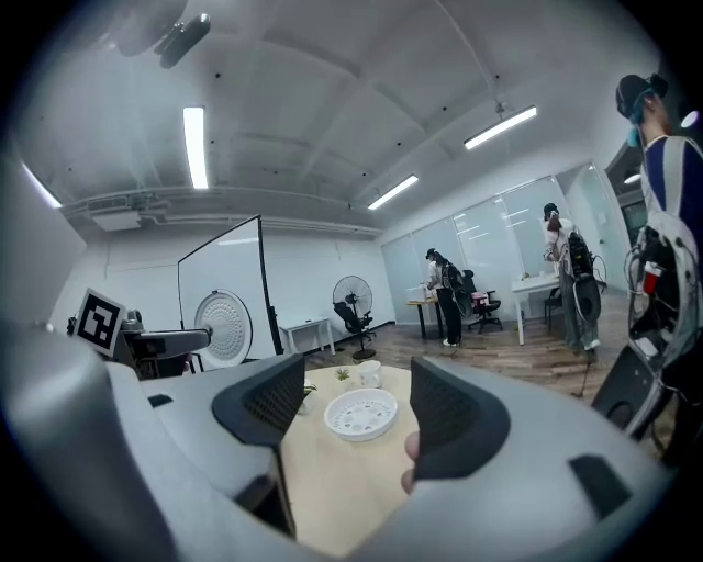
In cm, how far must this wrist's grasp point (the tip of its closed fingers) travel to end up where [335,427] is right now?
46.9

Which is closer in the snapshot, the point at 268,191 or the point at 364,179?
the point at 268,191

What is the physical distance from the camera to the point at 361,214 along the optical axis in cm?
463.6

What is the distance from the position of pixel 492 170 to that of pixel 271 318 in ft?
13.837

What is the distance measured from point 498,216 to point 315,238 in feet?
13.091

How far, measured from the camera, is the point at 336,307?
3452mm

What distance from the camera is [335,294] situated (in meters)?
2.938

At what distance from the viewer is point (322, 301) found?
3.665m

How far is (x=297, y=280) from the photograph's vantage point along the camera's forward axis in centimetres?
343.9

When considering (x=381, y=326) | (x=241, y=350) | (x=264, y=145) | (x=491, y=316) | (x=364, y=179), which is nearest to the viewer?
(x=241, y=350)

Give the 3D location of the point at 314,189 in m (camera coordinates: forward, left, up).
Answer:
(3.749, 1.079, 2.186)

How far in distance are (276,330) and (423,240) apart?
380.9cm

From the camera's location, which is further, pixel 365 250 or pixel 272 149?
pixel 365 250

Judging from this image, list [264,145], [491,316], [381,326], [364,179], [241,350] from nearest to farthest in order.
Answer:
[241,350], [264,145], [491,316], [364,179], [381,326]

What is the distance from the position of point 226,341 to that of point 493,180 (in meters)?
4.237

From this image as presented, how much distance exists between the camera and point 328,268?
3958 mm

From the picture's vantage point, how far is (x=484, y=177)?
2543mm

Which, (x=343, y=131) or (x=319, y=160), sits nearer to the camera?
(x=343, y=131)

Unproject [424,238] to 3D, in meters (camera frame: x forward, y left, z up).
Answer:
(3.805, -1.608, 0.939)

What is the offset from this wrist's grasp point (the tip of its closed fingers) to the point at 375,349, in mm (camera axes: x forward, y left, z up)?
(2840, -323, -1304)

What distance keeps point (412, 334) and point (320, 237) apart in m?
3.160

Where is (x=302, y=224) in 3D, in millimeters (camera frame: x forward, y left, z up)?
(3278, 1164, 1110)

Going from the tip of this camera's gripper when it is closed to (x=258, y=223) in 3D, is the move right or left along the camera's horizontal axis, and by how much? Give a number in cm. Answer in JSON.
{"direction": "left", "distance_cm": 60.5}

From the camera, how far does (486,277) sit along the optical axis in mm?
2792

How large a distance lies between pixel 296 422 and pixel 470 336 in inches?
116.56

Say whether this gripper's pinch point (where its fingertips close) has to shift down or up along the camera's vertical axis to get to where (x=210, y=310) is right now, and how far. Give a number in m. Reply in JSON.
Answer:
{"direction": "down", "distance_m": 0.059}

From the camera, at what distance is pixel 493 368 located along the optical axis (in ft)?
4.539
